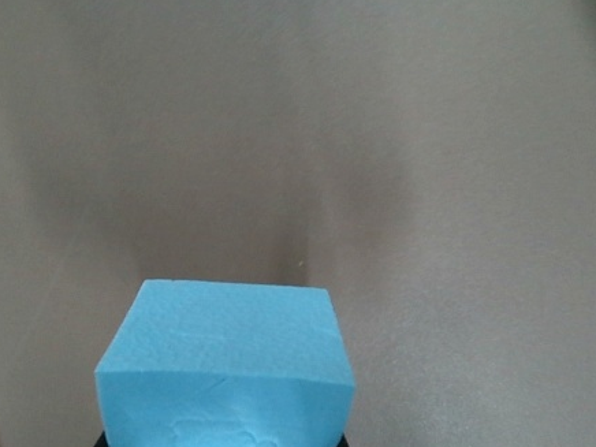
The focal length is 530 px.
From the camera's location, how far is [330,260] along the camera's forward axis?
0.201 m

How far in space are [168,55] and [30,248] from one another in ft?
0.316

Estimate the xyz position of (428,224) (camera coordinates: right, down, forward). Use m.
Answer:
(0.047, 0.001, 0.196)

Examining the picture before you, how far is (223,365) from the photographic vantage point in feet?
0.389

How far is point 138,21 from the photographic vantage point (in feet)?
0.635

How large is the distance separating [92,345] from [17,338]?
35 mm

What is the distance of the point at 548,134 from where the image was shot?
18.9cm

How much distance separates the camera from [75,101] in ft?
0.656

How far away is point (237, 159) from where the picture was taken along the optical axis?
19.8 cm

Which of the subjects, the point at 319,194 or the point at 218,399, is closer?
the point at 218,399

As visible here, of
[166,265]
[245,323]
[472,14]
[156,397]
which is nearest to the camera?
[156,397]

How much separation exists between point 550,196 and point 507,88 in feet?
0.132

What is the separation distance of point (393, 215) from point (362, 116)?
1.46 inches

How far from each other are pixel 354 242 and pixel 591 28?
104 millimetres

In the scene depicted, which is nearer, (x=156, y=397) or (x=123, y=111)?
(x=156, y=397)

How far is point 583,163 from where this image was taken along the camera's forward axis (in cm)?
18.9

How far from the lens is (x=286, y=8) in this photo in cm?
18.9

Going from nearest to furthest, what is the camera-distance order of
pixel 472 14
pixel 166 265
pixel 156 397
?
pixel 156 397, pixel 472 14, pixel 166 265

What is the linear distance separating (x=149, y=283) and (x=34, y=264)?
8.7 cm

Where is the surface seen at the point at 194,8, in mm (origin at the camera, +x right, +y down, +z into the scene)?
(-37, -77, 192)

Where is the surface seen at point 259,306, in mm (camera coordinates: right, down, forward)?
(-11, 23, 146)

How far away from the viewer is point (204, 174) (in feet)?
0.656

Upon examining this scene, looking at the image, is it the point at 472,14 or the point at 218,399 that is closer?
the point at 218,399
